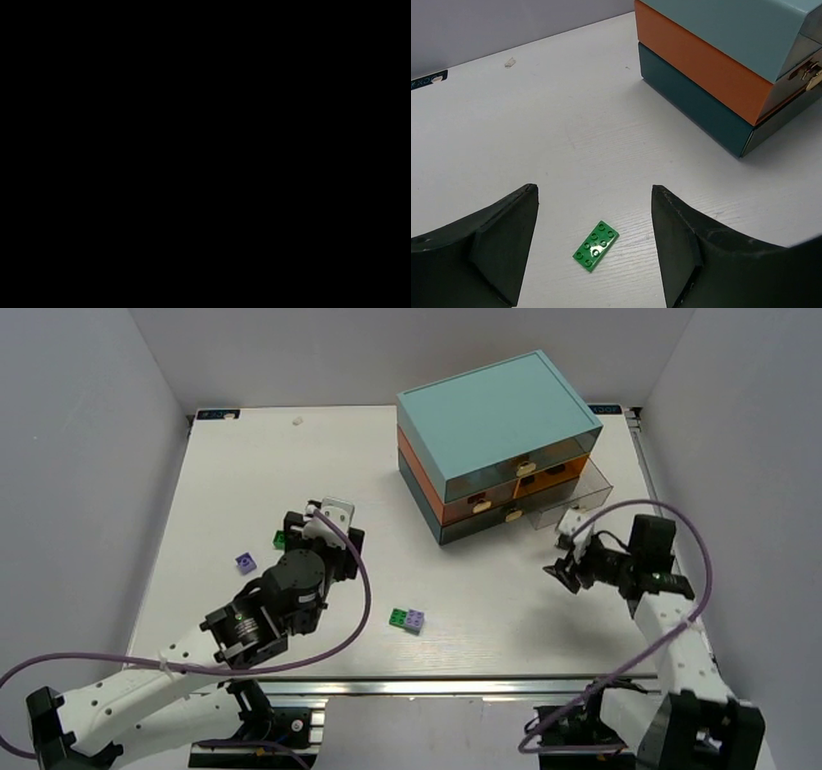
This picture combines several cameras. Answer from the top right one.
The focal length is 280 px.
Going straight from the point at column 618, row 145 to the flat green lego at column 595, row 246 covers 17 centimeters.
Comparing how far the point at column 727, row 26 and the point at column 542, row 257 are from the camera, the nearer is the point at column 727, row 26.
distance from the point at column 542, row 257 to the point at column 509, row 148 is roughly 21 centimeters
